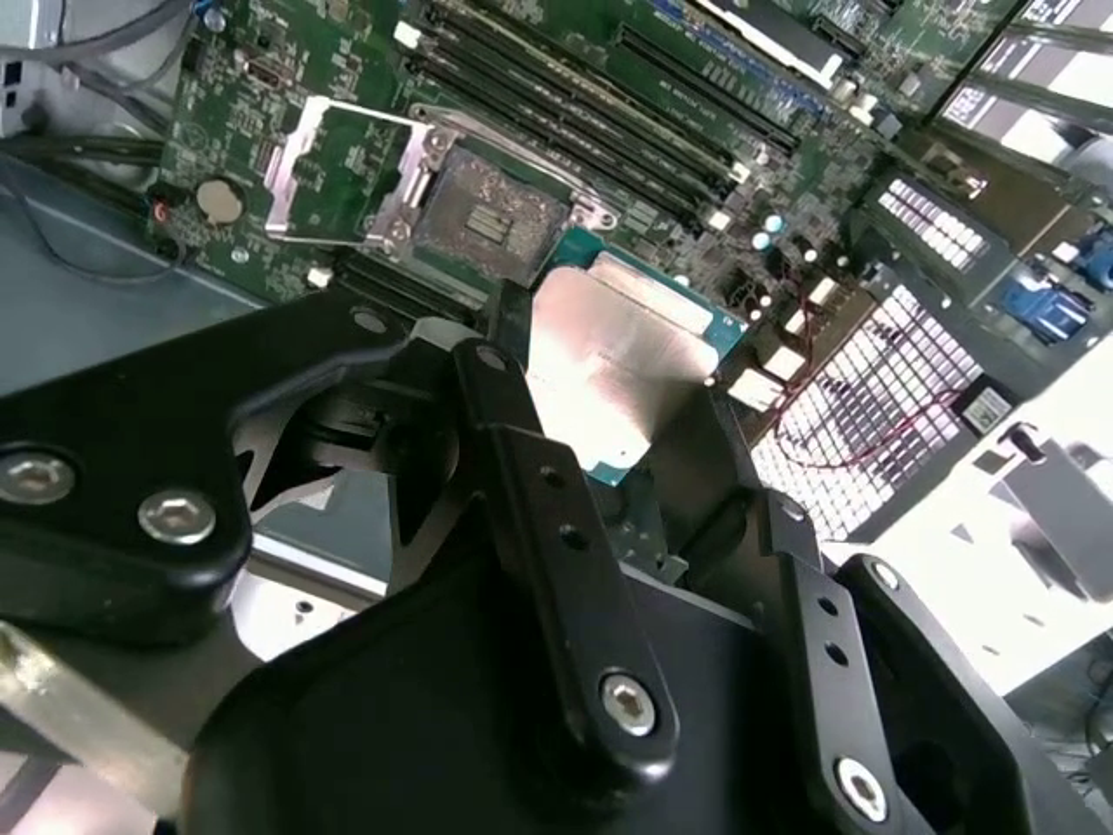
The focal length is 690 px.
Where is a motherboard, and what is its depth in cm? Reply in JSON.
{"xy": [442, 143], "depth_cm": 29.6}
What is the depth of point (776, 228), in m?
0.311
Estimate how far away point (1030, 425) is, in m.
0.198
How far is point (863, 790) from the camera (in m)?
0.066
